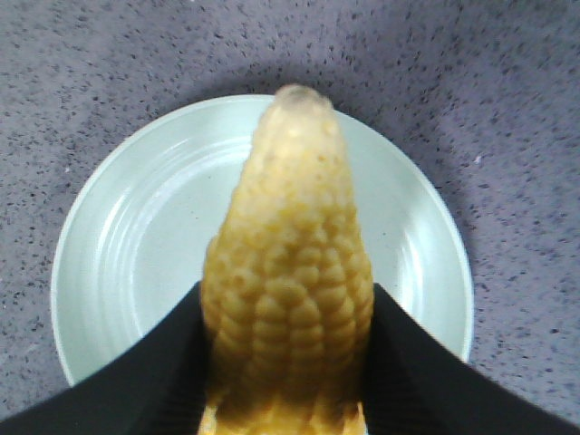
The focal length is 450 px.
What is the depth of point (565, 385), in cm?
22.4
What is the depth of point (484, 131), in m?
0.220
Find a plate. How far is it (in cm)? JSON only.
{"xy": [146, 215], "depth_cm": 22.7}
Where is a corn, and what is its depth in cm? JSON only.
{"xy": [286, 283], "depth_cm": 8.5}
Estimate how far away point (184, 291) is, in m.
0.230
